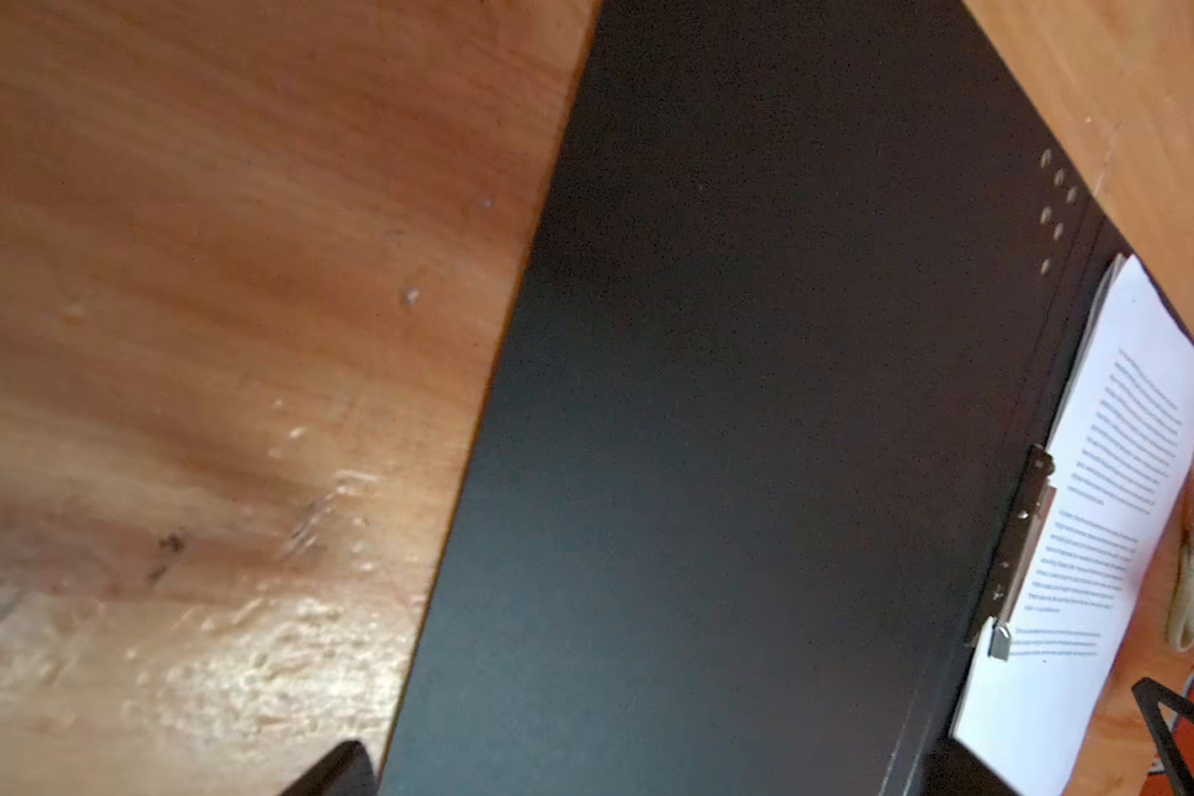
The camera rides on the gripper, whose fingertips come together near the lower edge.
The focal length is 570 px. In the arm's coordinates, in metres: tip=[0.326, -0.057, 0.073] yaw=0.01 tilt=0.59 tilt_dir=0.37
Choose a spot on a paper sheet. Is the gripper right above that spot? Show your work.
Paper sheet: at (1128, 424)
Where the gripper would land: (510, 612)
Error right in the picture ≈ 0.375 m
Error up in the picture ≈ 0.000 m
Picture right, in the arm's axes = (cos(yaw), sin(yaw)) = (cos(0.01), sin(0.01)) = (1.000, 0.010)
Picture up, in the arm's axes = (-sin(yaw), cos(yaw)) = (-0.010, 1.000)
Move = error right × picture right + error up × picture up = 0.375 × (1.000, 0.010) + 0.000 × (-0.010, 1.000) = (0.375, 0.004) m
New position = tip + move = (0.326, -0.057) + (0.375, 0.004) = (0.701, -0.053) m
Length of the move = √(0.375² + 0.004²) = 0.375 m
Lined up (within 0.02 m)? 0.375 ≥ 0.02, so no
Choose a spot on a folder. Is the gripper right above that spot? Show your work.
Folder: at (825, 248)
Where the gripper would land: (510, 612)
Error right in the picture ≈ 0.103 m
Error up in the picture ≈ 0.084 m
Picture right, in the arm's axes = (cos(yaw), sin(yaw)) = (cos(0.01), sin(0.01)) = (1.000, 0.010)
Picture up, in the arm's axes = (-sin(yaw), cos(yaw)) = (-0.010, 1.000)
Move = error right × picture right + error up × picture up = 0.103 × (1.000, 0.010) + 0.084 × (-0.010, 1.000) = (0.102, 0.085) m
New position = tip + move = (0.326, -0.057) + (0.102, 0.085) = (0.428, 0.028) m
Length of the move = √(0.102² + 0.085²) = 0.133 m
Lined up (within 0.02 m)? 0.133 ≥ 0.02, so no
